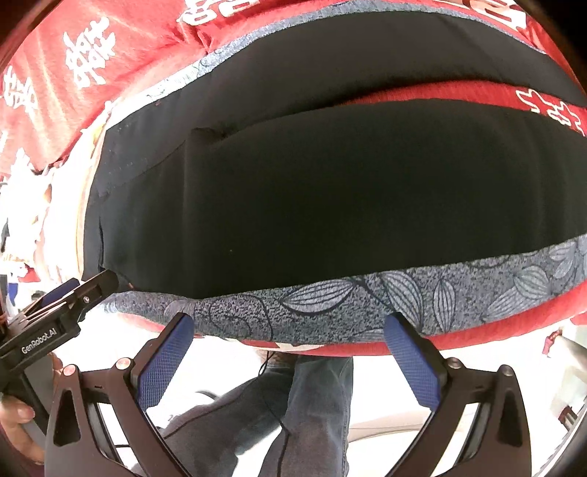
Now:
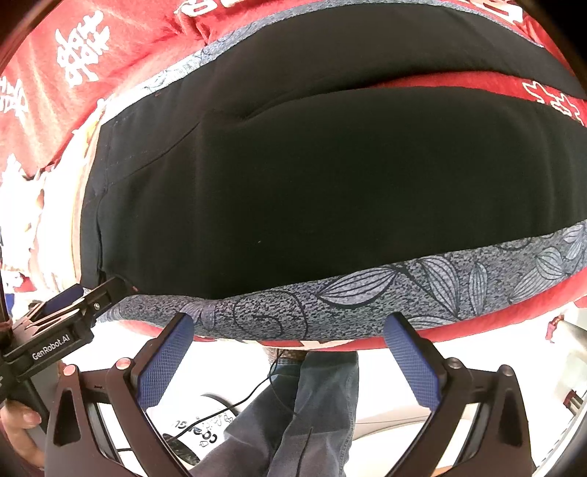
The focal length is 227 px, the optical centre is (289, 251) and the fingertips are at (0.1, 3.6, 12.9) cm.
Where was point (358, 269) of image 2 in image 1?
[320, 279]
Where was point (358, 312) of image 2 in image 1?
[318, 320]
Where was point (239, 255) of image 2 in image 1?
[217, 262]
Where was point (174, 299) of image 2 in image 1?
[162, 296]
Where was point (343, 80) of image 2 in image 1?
[322, 95]
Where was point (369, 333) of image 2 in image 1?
[330, 340]
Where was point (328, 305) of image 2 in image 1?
[289, 311]
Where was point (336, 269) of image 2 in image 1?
[301, 279]
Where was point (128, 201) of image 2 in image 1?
[127, 205]
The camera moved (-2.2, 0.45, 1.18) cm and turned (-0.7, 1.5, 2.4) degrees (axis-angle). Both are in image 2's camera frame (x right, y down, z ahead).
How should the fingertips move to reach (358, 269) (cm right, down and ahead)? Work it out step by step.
Match in image 1: (320, 279)
Lens distortion: small
With the camera's turn undone = (320, 279) rotated by (0.7, -1.5, -2.4) degrees = (315, 275)
Parallax in x = 315 - 358 = -43 px
Pixels from centre = 315 - 289 = 26 px
Depth = (focal length · move right - pixels from centre · move ahead) / parallax = (227 · (-2.2) - 26 · 1.18) / (-43) = (-499.4 - 30.68) / (-43) = -530.08 / (-43) = 12.3 cm
Right of the camera ≈ 3.9 cm
Down from the camera ≈ 1.0 cm
From the fingertips = (right, down, depth) - fingertips = (3.9, 1.0, 12.3) - (0.1, 3.6, 12.9) = (3.8, -2.6, -0.6) cm
Is that point where the fingertips would close? no
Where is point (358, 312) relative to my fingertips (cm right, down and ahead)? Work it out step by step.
Match in image 1: (318, 320)
Lens distortion: too large to triangulate
Depth ≈ 11.2 cm
Right of the camera ≈ 3.7 cm
Down from the camera ≈ 3.2 cm
From the fingertips = (right, down, depth) - fingertips = (3.7, 3.2, 11.2) - (0.1, 3.6, 12.9) = (3.6, -0.4, -1.7) cm
Is that point where the fingertips would close? maybe
